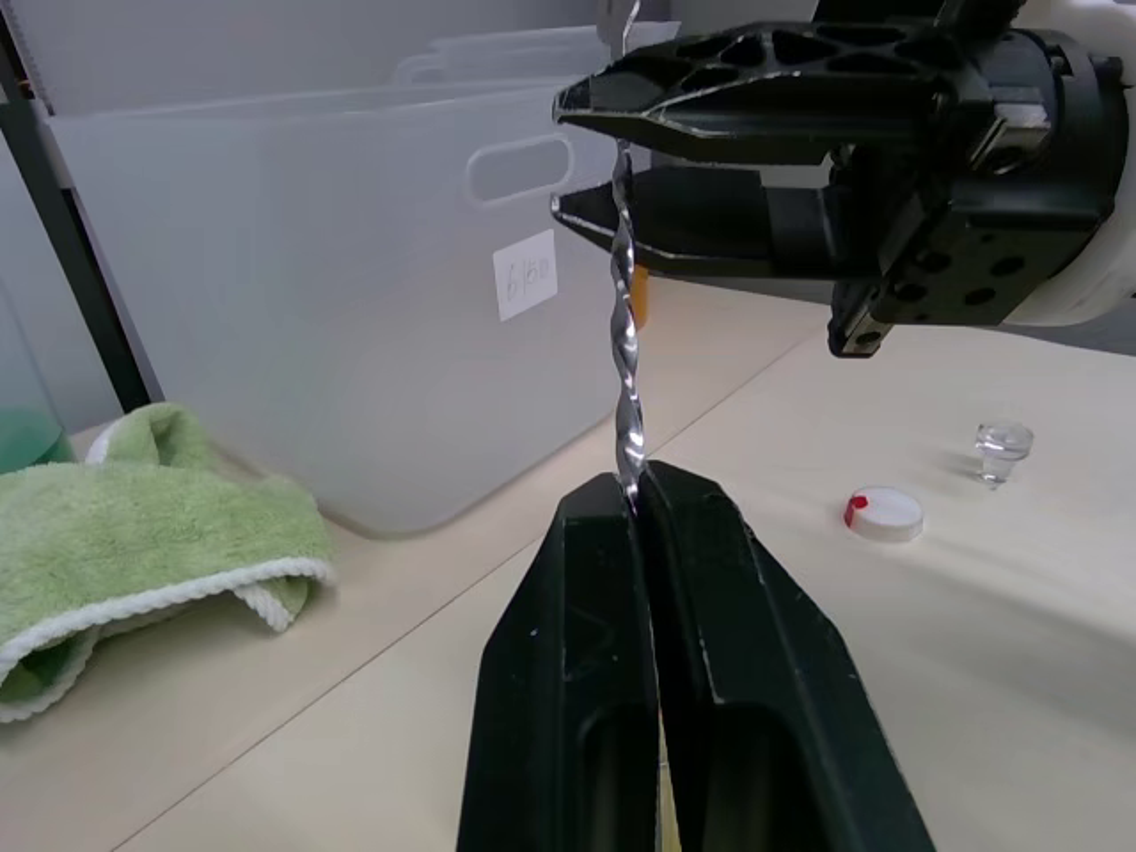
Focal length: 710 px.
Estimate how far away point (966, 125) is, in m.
0.120
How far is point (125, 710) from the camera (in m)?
0.310
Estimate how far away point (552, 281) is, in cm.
41.5
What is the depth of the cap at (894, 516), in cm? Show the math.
Actual size ≈ 3.9 cm
Endpoints: (845, 507), (921, 522)
Size in pixels = sqrt((921 - 845)^2 + (522 - 507)^2) = 77 px
Distance = focal length * actual size / size in pixels = 710 * 3.9 / 77 = 36.0 cm
